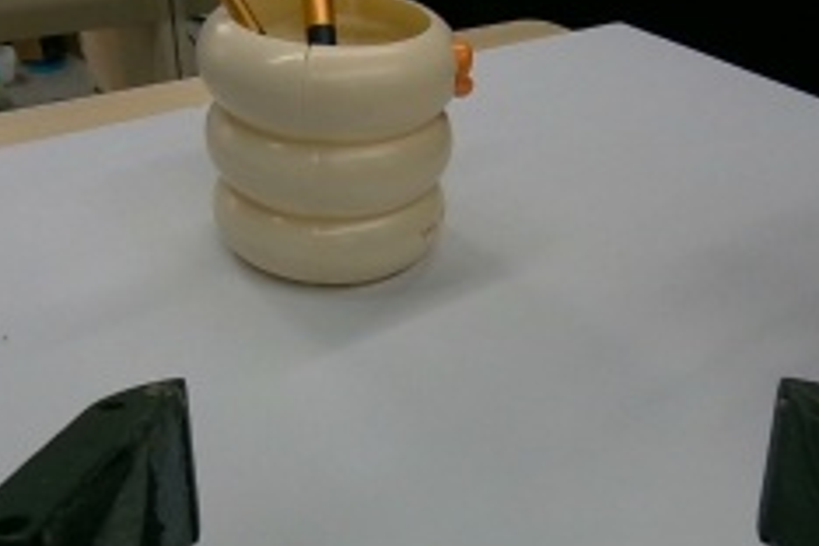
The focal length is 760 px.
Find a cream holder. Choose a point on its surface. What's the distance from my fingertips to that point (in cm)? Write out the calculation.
Where the fingertips would meet: pixel (484, 418), depth ~ 11.4 cm
Cream holder: pixel (330, 124), depth ~ 27.3 cm
Ahead = object depth - fingertip depth = 27.3 - 11.4 = 15.9 cm
Right of the fingertips ~ -4.2 cm
Down from the fingertips ~ -9.5 cm
Total distance = sqrt(ahead**2 + right**2 + down**2) = sqrt(15.9**2 + (-4.2)**2 + (-9.5)**2) = 19.0 cm
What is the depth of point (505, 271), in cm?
34.8
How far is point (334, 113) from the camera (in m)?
0.270
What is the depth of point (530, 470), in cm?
25.6
